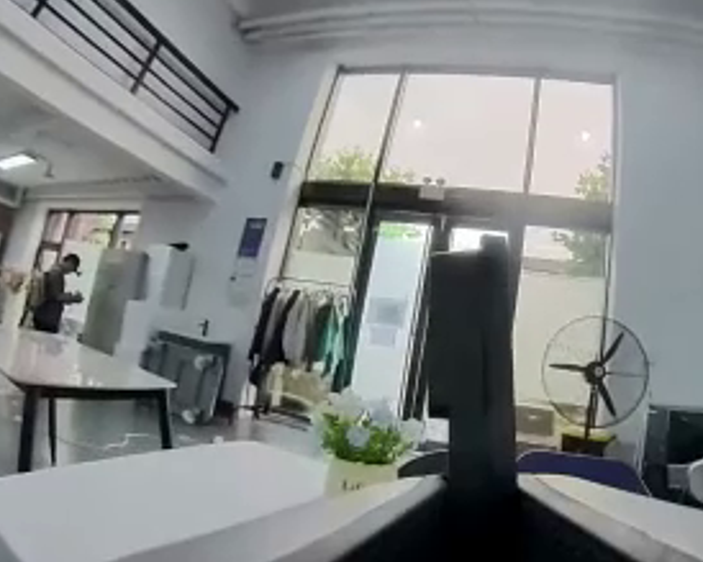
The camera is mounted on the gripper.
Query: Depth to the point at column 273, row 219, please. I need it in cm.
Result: 431.8 centimetres.
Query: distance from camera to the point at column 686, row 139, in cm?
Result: 281.4 centimetres.
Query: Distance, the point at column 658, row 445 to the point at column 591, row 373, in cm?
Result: 75.3 centimetres.
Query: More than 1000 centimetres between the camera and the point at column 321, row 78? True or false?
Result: False.
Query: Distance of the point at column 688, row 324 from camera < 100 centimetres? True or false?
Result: False.
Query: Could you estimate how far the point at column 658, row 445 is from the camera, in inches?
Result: 77.0 inches.
